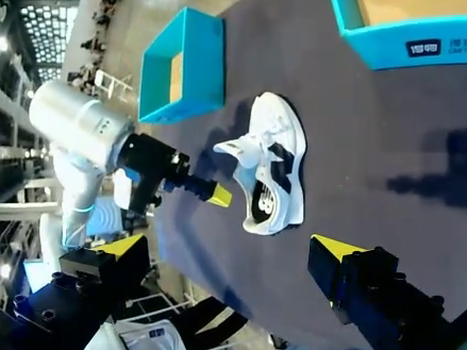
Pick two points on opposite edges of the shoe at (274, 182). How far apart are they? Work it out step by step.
Real span ≈ 23.4 cm
Endpoints: (250, 118), (292, 226)
Apparent span = √((292 − 250)² + (226 − 118)²) = 116 px
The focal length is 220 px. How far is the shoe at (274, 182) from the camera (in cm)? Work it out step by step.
Distance from the camera = focal length × real span ÷ apparent span = 220 × 23.4 ÷ 116 = 44.4 cm
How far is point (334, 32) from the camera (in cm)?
36.3
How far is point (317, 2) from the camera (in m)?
0.380
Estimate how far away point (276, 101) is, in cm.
43.2
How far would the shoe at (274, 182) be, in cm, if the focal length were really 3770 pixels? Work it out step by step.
Distance from the camera = focal length × real span ÷ apparent span = 3770 × 23.4 ÷ 116 = 760.5 cm
